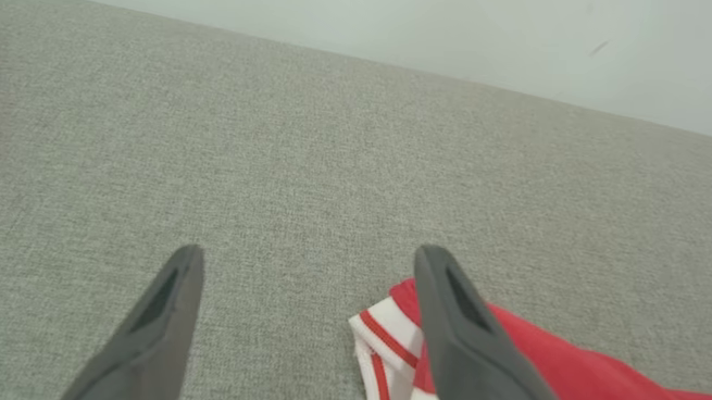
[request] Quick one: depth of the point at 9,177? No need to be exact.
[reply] 20 centimeters.
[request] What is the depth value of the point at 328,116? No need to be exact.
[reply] 30 centimeters.
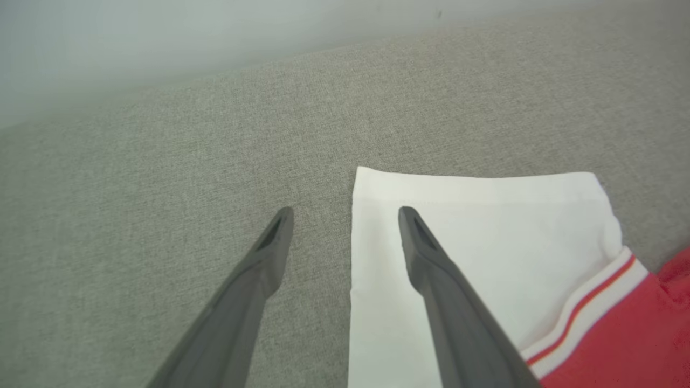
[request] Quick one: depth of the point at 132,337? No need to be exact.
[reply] 12 centimeters.
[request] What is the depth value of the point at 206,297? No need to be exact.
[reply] 12 centimeters.
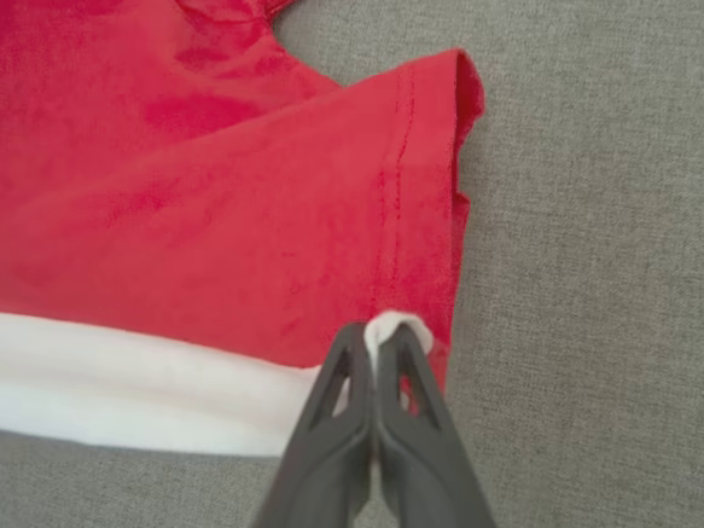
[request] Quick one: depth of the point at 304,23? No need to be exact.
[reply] 22 centimeters.
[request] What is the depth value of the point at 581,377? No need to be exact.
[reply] 17 centimeters.
